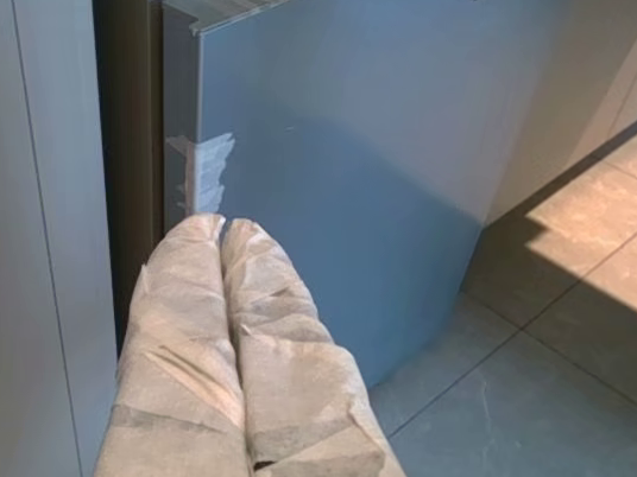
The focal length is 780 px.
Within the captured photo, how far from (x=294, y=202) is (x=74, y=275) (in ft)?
0.75

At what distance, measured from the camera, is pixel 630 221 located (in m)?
1.77

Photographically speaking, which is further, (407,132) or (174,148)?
(407,132)

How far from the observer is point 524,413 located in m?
1.36

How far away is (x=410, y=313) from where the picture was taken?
4.083 ft

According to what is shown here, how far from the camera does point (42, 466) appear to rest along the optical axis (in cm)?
86.3

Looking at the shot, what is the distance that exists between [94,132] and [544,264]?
3.793 ft

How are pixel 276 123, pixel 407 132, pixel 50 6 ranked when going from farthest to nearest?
pixel 407 132 → pixel 276 123 → pixel 50 6

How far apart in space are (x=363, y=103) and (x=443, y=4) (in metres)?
0.12

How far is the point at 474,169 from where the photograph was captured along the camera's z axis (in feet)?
3.67

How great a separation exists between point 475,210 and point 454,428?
35.5 cm

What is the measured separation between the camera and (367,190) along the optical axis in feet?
2.99

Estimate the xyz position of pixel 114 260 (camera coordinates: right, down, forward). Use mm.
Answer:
(-222, 21, 828)

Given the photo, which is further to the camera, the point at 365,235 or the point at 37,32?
the point at 365,235

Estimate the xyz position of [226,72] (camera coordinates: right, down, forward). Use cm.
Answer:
(-7.5, -12.9, 61.8)

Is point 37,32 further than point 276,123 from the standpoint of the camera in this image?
No

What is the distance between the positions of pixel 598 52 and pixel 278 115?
3.025 ft

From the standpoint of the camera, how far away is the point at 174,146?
2.186ft

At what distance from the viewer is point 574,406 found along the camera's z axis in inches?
54.45

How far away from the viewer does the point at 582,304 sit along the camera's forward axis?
156.7 cm

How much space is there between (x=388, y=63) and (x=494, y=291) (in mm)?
848

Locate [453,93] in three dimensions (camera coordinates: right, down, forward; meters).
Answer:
(0.140, -0.161, 0.936)

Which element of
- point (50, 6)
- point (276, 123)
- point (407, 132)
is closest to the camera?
point (50, 6)
